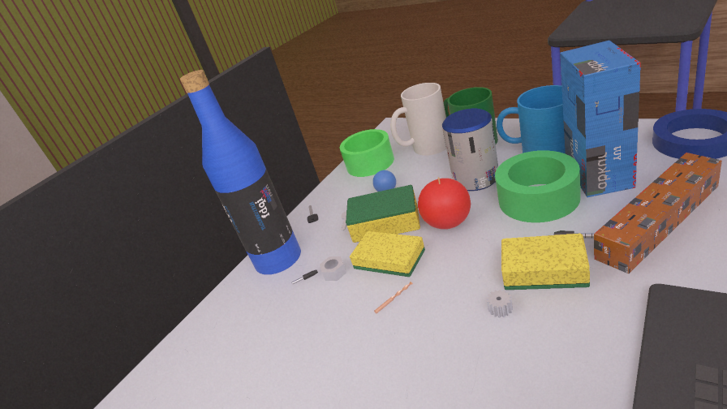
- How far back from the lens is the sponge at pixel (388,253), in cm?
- 66.7 cm.
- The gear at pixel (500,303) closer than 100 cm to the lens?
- Yes.
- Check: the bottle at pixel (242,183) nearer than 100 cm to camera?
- Yes.
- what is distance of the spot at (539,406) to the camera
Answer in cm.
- 46.3 cm.
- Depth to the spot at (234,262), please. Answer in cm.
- 114.2 cm.
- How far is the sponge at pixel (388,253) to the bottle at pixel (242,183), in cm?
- 21.6 cm.
